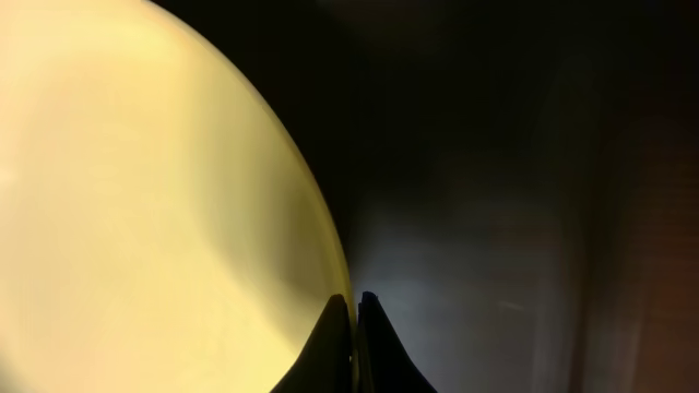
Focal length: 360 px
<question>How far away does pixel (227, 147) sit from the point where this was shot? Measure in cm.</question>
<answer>13.1 centimetres.</answer>
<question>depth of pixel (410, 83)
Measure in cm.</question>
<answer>12.9 centimetres.</answer>
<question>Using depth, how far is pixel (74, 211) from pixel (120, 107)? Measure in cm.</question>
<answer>4.7 centimetres.</answer>
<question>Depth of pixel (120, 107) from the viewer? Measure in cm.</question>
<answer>13.2 centimetres.</answer>
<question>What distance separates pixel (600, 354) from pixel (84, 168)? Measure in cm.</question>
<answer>21.9 centimetres.</answer>
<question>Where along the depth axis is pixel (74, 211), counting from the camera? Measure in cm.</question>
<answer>14.0 centimetres.</answer>
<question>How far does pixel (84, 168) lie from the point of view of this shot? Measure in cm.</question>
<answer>13.7 centimetres.</answer>
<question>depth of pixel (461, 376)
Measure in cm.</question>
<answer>14.5 centimetres.</answer>
